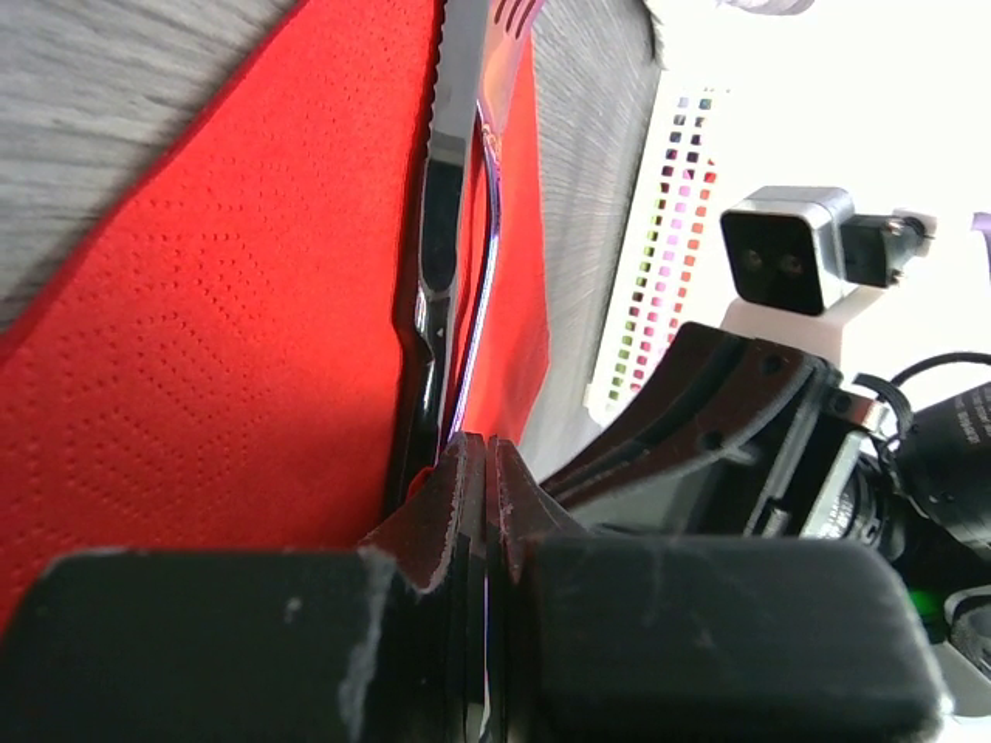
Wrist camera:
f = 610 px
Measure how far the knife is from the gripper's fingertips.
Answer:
approx 51 millimetres
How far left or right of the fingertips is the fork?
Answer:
I'd say 5 millimetres right.
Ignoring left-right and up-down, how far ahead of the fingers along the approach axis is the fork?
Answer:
Around 52 millimetres to go.
